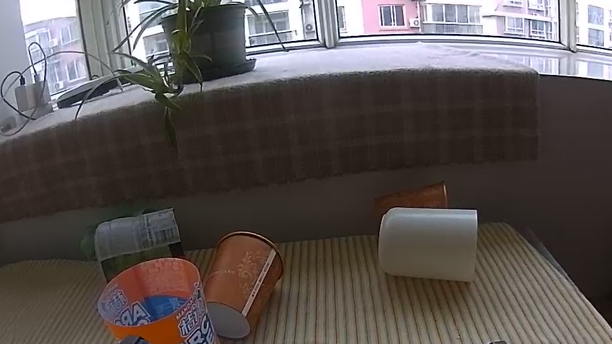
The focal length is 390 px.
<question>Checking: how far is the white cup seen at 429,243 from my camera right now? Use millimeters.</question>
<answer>362</answer>
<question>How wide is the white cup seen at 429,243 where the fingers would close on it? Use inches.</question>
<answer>3.8</answer>
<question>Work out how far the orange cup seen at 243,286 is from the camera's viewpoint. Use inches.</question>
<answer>13.3</answer>
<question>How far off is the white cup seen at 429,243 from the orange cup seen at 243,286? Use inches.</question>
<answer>7.0</answer>
